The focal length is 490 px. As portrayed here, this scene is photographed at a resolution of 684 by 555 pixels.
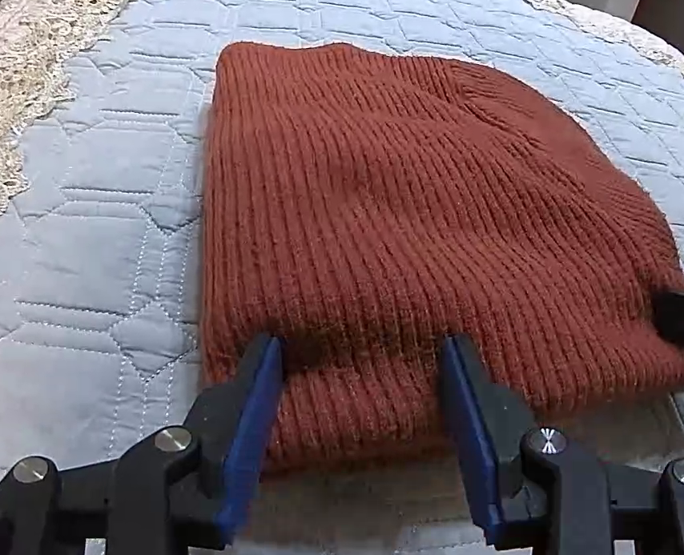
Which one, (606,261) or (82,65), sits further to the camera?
(82,65)

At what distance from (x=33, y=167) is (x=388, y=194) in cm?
16.3

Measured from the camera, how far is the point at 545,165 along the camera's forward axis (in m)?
0.179

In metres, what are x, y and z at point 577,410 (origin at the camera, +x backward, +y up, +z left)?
(-0.121, -0.038, -0.063)

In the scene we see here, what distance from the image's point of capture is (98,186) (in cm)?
19.0

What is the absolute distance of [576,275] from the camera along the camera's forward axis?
14.4 centimetres

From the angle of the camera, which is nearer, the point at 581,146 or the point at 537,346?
the point at 537,346

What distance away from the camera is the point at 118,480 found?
68 mm

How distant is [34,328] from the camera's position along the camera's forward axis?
0.144m

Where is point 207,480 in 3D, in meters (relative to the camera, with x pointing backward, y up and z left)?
(-0.073, -0.033, 0.022)

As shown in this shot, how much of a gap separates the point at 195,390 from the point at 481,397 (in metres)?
0.088

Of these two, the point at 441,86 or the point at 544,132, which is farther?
the point at 441,86

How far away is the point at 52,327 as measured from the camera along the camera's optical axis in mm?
147

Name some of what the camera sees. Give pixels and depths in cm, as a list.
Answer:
- rust-brown ribbed knit hat (408, 219): 14.8 cm
- pale blue quilted cover (63, 243): 16.8 cm

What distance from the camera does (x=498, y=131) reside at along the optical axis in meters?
0.193

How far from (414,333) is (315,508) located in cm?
5.7

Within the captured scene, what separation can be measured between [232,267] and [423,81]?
14.6 centimetres

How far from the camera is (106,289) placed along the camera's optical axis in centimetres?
16.0
